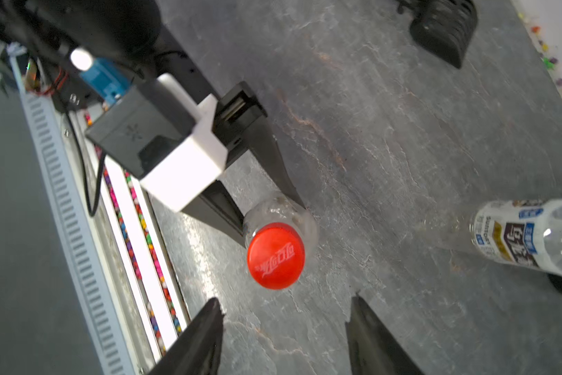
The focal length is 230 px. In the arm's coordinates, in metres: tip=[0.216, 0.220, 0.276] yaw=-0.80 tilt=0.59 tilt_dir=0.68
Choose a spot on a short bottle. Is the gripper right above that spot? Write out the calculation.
Short bottle: at (532, 241)
Spot straight below the gripper: (282, 293)
Offset right in the image ~ 0.225 m
Offset up in the image ~ 0.015 m
Image right, in the arm's axes = (cos(yaw), sin(yaw)) = (cos(-0.80), sin(-0.80)) = (0.697, -0.717)
Image up, in the arm's axes = (-sin(yaw), cos(yaw)) = (0.717, 0.697)
Move = offset right * image right + offset up * image up = 0.225 * (0.697, -0.717) + 0.015 * (0.717, 0.697) = (0.168, -0.151) m
New position = tip + move = (0.216, 0.220) + (0.168, -0.151) = (0.384, 0.069) m
Length of the move = sqrt(0.168**2 + (-0.151)**2) = 0.226 m
Lined up (within 0.02 m)? 0.226 >= 0.02, so no
